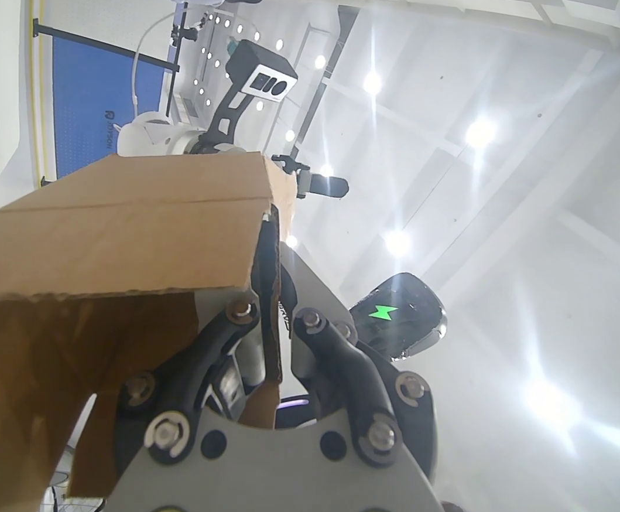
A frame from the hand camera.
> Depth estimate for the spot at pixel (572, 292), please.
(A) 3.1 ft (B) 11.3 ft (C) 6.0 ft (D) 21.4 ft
B
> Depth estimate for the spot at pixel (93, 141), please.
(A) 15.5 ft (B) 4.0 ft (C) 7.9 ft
C
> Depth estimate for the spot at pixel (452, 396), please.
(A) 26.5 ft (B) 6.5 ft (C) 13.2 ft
C
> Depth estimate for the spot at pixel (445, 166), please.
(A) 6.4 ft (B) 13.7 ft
B
